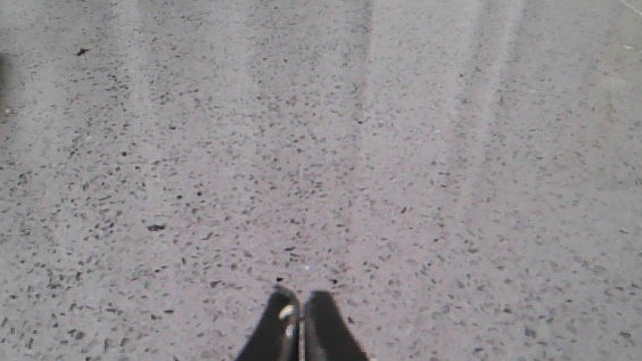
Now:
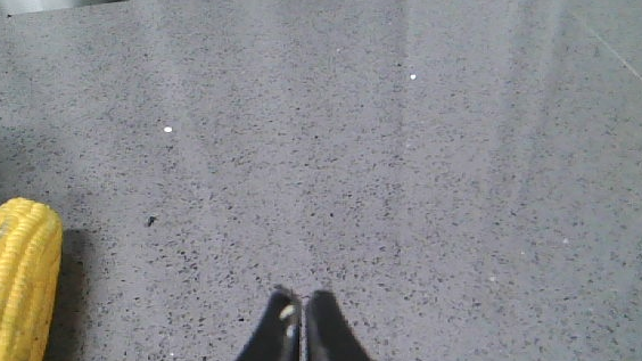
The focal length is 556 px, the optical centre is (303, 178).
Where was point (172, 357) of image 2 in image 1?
[86, 150]
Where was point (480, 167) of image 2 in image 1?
[446, 37]
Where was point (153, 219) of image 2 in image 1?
[84, 50]
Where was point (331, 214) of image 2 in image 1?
[285, 59]
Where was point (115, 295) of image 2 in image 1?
[28, 102]
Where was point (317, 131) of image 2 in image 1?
[276, 3]
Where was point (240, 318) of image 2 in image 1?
[171, 126]
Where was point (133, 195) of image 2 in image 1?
[66, 33]
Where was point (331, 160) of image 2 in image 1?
[290, 23]
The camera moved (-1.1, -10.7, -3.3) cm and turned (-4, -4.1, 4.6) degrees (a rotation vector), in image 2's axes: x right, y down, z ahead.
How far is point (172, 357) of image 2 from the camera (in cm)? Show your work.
Same point in image 1: (86, 150)
Lens distortion: small
Corrected for the turn = (86, 150) rotated by (4, 4.1, -4.6) degrees = (127, 128)
Disparity in y = 128 - 357 = -229 px
Pixels from centre = 128 - 178 = -50 px
Depth = (focal length * move down - pixels from centre * move ahead) / disparity = (556 * (-10.7) - (-50) * (-3.3)) / (-229) = (-5949.2 - 165) / (-229) = -6114.2 / (-229) = 26.7 cm
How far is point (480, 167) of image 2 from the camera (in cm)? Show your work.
Same point in image 1: (446, 37)
Lens distortion: small
Corrected for the turn = (446, 37) rotated by (4, 4.1, -4.6) degrees = (479, -22)
Disparity in y = -22 - 167 = -189 px
Pixels from centre = -22 - 178 = -200 px
Depth = (focal length * move down - pixels from centre * move ahead) / disparity = (556 * (-10.7) - (-200) * (-3.3)) / (-189) = (-5949.2 - 660) / (-189) = -6609.2 / (-189) = 35.0 cm
